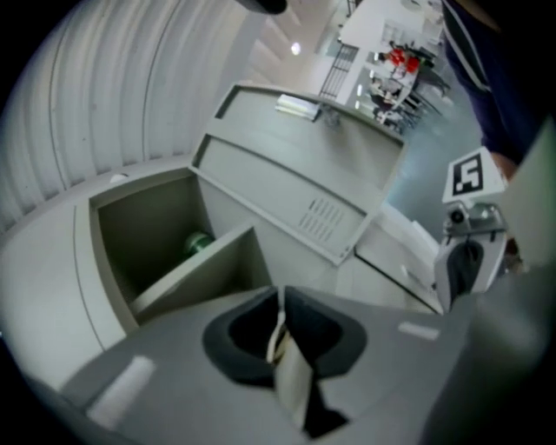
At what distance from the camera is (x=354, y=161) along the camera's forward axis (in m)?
0.194

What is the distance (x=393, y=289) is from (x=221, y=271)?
388mm

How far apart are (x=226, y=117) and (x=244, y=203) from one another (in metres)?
0.234

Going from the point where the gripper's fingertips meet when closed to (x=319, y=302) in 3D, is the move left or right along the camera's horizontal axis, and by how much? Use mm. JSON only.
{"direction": "right", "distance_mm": 17}

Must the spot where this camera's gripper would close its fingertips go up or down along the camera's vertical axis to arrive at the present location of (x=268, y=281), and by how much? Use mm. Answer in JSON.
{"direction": "down", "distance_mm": 123}

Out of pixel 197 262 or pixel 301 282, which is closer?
pixel 197 262

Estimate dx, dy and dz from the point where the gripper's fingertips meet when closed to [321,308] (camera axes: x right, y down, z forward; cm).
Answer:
(1.5, -0.6, -4.7)

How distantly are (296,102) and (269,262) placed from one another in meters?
0.366

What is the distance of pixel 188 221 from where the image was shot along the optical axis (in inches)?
14.86

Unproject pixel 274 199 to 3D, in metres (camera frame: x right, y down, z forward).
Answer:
(-0.010, -0.045, 0.250)

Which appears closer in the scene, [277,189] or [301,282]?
[277,189]

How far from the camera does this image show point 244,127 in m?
0.234

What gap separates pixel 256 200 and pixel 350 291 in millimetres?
234

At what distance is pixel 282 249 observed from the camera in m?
0.287

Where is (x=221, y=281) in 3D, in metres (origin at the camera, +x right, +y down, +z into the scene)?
(-0.167, 0.171, 0.345)

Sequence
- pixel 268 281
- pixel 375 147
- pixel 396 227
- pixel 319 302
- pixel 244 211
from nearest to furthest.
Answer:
pixel 319 302, pixel 375 147, pixel 244 211, pixel 268 281, pixel 396 227

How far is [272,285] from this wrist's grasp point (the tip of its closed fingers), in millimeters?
304

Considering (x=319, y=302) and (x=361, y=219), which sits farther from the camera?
(x=361, y=219)

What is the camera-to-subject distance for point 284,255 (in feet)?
0.967

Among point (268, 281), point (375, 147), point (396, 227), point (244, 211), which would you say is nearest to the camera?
point (375, 147)

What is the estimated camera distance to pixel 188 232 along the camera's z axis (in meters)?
0.401

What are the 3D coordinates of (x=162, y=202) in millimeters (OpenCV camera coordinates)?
(-295, -53, 266)

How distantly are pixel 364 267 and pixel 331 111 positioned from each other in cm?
30.8

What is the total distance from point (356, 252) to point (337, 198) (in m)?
0.125

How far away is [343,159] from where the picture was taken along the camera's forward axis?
20.0 cm

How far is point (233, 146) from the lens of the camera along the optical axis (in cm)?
25.8

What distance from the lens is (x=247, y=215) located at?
0.295 meters
